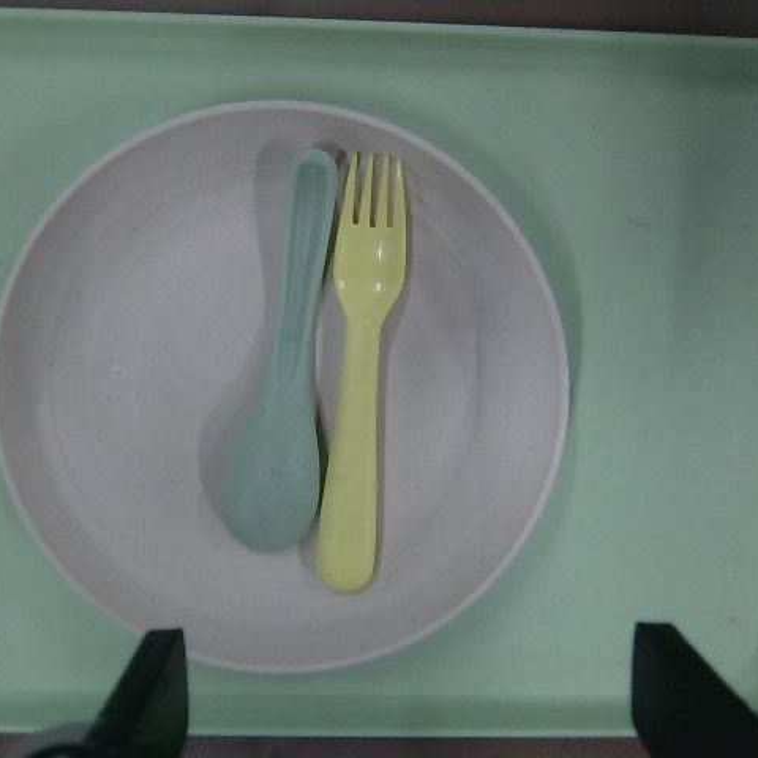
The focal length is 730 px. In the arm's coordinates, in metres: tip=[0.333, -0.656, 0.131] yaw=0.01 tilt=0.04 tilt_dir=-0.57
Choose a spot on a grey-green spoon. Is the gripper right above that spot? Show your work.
Grey-green spoon: pixel (272, 477)
Where the gripper would land: (373, 496)
Error right in the image ≈ -0.038 m
Error up in the image ≈ 0.007 m
Image right, in the arm's axes = (cos(yaw), sin(yaw)) = (cos(0.01), sin(0.01)) = (1.000, 0.010)
Image up, in the arm's axes = (-sin(yaw), cos(yaw)) = (-0.010, 1.000)
Move = error right × image right + error up × image up = -0.038 × (1.000, 0.010) + 0.007 × (-0.010, 1.000) = (-0.038, 0.007) m
Goal = tip + move = (0.333, -0.656) + (-0.038, 0.007) = (0.295, -0.649) m
Distance to move = √((-0.038)² + 0.007²) = 0.039 m
Lined up (within 0.02 m)? 0.039 ≥ 0.02, so no
